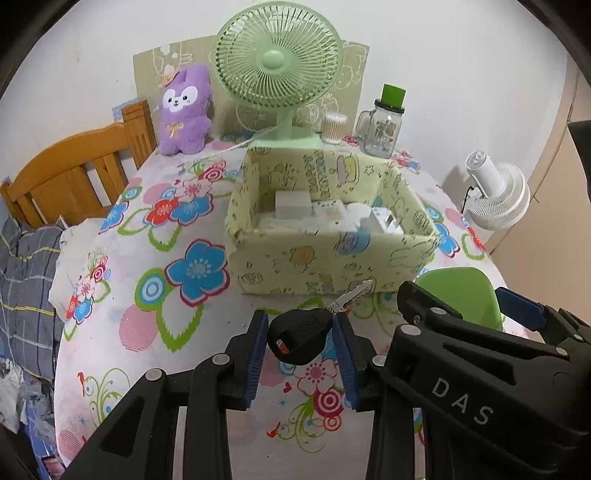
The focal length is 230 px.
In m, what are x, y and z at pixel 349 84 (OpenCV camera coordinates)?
(0.134, -0.453, 0.452)

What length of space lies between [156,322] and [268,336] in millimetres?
171

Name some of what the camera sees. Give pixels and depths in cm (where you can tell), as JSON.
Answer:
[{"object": "key", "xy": [301, 332], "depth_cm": 11.5}, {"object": "yellow fabric box", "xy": [314, 266], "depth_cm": 19.6}, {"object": "flowered tablecloth", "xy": [148, 266], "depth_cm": 25.1}, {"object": "green fan", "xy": [279, 63], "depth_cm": 24.8}, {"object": "glass jar", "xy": [382, 126]}, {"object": "purple plush toy", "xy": [185, 111], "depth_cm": 37.1}]

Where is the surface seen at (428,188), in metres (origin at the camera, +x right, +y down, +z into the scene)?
(0.293, -0.157, 0.434)

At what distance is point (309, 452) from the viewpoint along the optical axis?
0.15m

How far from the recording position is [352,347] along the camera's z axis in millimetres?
84

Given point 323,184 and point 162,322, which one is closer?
point 162,322

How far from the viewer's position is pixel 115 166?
0.47m

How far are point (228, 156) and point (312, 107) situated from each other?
10.53 inches

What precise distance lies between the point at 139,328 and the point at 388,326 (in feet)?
0.92

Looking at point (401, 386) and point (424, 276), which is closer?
point (401, 386)

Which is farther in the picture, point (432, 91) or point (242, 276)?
point (432, 91)

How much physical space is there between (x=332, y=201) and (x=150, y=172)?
39.6 cm

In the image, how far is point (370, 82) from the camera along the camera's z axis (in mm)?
447

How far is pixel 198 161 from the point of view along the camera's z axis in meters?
0.42

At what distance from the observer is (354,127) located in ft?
1.82

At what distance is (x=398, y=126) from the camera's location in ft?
1.38

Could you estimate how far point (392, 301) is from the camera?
0.25 m
